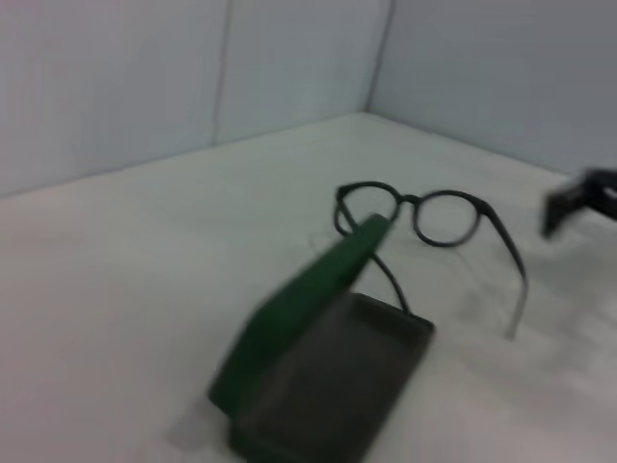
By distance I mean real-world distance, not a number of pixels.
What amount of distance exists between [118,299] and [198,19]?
1.014 ft

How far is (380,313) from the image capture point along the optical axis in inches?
15.86

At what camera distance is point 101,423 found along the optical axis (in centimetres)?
29.1

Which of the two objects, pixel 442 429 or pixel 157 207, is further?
pixel 157 207

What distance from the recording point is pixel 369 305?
0.409 metres

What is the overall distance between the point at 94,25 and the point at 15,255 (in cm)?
19.5

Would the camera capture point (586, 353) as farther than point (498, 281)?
No

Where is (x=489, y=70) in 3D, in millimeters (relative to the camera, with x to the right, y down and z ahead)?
(272, -238, 861)

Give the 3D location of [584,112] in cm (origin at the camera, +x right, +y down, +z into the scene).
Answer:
(38.4, -16.6, 80.7)

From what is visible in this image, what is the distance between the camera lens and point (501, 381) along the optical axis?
379mm

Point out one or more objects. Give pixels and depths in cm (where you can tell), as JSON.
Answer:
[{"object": "case", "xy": [318, 366], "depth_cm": 34.9}, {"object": "glasses", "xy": [424, 217]}]

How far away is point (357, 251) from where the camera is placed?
0.331 meters

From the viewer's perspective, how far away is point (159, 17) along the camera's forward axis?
52.7 cm

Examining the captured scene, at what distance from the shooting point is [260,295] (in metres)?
0.420

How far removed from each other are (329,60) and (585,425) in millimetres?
594

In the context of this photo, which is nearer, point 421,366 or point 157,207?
point 421,366

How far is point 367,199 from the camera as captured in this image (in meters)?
0.624

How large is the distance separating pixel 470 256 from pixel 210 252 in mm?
241
